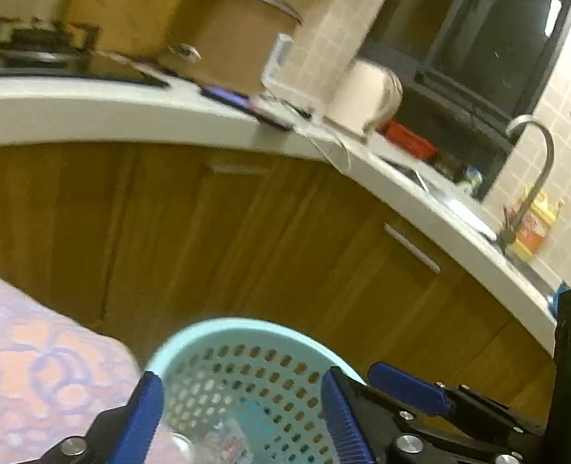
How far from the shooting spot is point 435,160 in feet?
3.903

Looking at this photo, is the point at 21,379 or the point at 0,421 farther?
the point at 21,379

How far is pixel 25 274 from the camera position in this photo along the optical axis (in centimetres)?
36.3

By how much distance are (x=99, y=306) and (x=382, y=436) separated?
1.821 ft

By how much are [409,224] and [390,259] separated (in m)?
0.085

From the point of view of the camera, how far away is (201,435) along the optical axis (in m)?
0.378

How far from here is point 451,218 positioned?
67.0cm

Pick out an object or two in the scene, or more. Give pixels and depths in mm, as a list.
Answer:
- basket (187,347): 314 mm

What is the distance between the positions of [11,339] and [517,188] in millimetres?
1295

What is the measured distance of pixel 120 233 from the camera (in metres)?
0.469

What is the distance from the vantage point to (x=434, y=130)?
1197mm

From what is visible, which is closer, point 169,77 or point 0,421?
point 0,421

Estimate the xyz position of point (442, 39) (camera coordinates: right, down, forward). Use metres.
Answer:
(0.619, -0.767, 1.119)

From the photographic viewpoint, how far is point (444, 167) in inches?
46.10

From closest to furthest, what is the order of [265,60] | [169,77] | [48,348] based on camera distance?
[48,348] → [169,77] → [265,60]

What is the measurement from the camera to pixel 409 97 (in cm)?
123.1

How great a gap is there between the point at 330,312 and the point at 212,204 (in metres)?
0.396

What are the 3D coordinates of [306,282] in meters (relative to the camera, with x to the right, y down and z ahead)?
(0.052, 0.122, 0.844)
